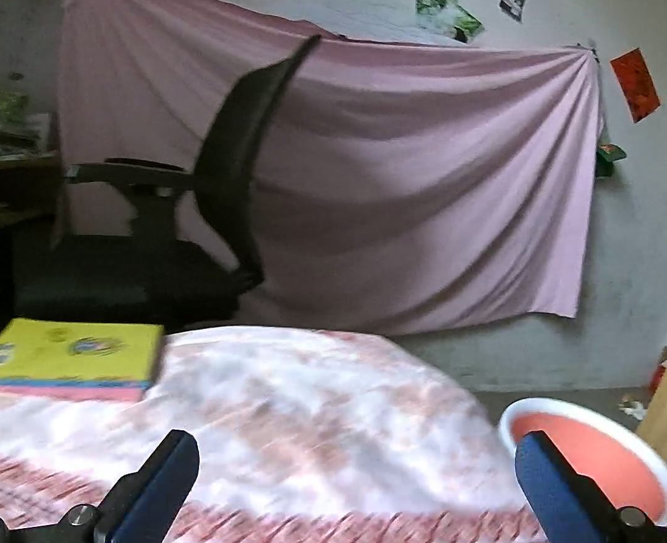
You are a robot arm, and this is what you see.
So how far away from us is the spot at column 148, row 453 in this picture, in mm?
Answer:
The range from the camera to the spot at column 148, row 453 is 222 mm.
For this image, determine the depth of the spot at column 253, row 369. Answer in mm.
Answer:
Along the camera's viewing axis, the spot at column 253, row 369 is 364 mm out.
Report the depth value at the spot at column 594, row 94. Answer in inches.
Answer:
The spot at column 594, row 94 is at a depth of 45.7 in.
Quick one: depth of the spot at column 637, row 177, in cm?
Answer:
The spot at column 637, row 177 lies at roughly 135.0 cm from the camera.
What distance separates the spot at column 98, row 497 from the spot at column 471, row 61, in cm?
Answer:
The segment joining the spot at column 98, row 497 and the spot at column 471, row 61 has a length of 138.5 cm.
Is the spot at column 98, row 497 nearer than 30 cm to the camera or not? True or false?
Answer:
true
